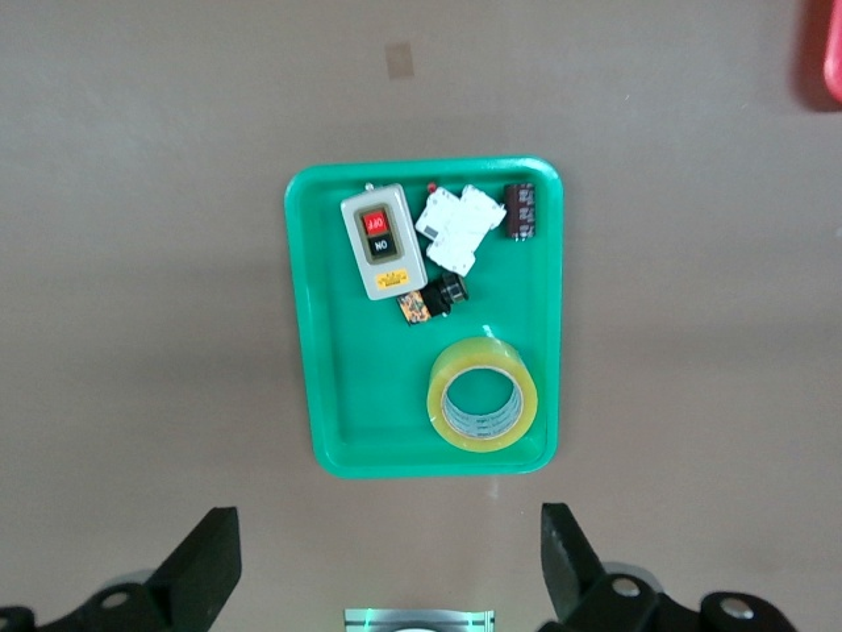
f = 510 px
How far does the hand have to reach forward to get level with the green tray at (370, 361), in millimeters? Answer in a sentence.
Only counting the approach direction, the green tray at (370, 361) is forward of the fingertip plane by 389 millimeters.

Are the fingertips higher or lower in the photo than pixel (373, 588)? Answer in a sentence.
In the photo, the fingertips appear higher than pixel (373, 588).

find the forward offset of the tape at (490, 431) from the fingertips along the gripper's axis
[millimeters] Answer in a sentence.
Depth-wise, along the approach, the tape at (490, 431) lies in front of the fingers by 365 millimeters.

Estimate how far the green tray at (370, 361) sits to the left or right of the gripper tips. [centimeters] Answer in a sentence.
Centering the tool tip on the green tray at (370, 361) calls for a sideways translation of 5.0 centimeters to the left.

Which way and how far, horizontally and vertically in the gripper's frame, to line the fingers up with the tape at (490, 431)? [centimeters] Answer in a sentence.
The sideways and vertical offset from the gripper's axis to the tape at (490, 431) is 7.8 centimeters to the right and 8.5 centimeters down.

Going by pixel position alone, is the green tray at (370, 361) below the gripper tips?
No.

